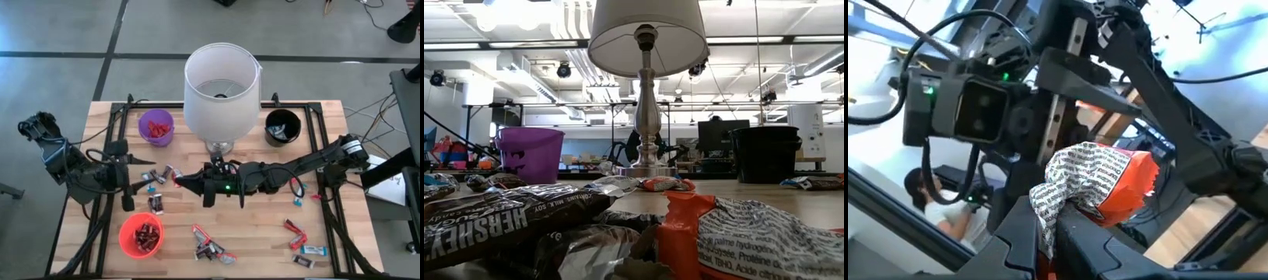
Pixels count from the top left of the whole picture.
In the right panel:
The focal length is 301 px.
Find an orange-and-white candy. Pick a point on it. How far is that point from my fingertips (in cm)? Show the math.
Where the fingertips would meet: at (1051, 214), depth ≈ 10.9 cm
Orange-and-white candy: at (1098, 184), depth ≈ 10.0 cm
Ahead = object depth − fingertip depth = 10.0 − 10.9 = -0.9 cm
Right of the fingertips ≈ 1.5 cm
Down from the fingertips ≈ -1.2 cm
Distance = √(ahead² + right² + down²) = √((-0.9)² + 1.5² + (-1.2)²) = 2.1 cm
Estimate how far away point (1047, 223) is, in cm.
9.2
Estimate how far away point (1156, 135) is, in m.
2.152
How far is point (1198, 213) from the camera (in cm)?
59.4
